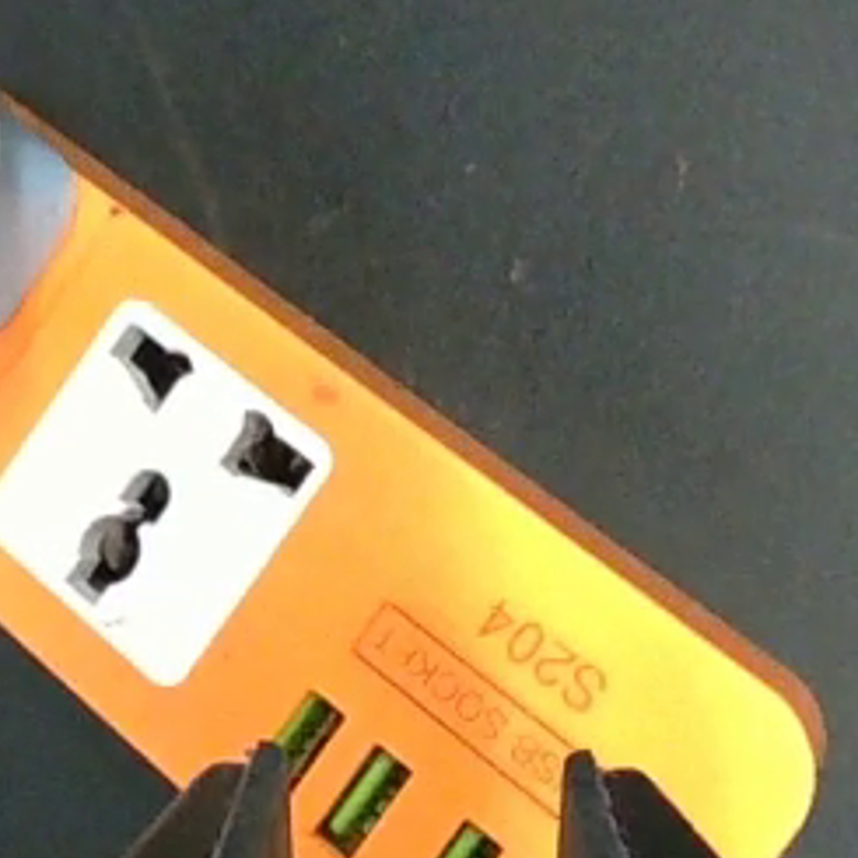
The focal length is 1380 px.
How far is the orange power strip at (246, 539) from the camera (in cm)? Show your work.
True size: about 5.0 cm
Edge pixels: (95, 706), (389, 382)
Apparent size = sqrt((389 - 95)^2 + (706 - 382)^2) = 438 px
Depth = focal length * true size / apparent size = 1380 * 5.0 / 438 = 15.8 cm
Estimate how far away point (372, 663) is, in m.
0.15
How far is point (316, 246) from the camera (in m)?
0.19
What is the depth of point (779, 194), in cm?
17.3
